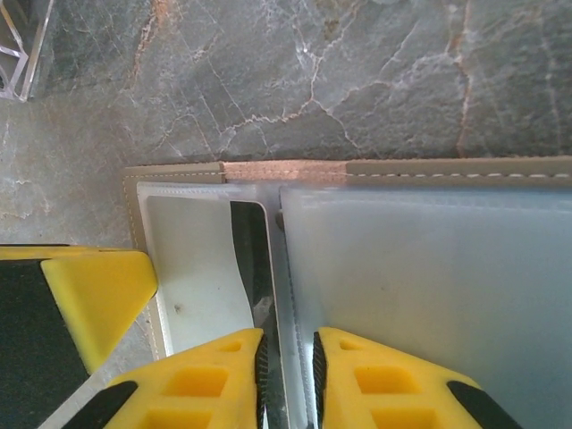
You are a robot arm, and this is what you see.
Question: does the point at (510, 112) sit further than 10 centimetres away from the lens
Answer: no

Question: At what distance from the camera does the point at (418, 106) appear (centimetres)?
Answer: 7.0 centimetres

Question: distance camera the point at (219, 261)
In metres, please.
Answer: 0.105 metres

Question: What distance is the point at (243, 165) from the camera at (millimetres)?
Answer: 101 millimetres

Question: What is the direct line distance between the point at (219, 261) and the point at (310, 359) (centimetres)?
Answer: 3.8 centimetres

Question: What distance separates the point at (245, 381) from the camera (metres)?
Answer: 0.064 metres

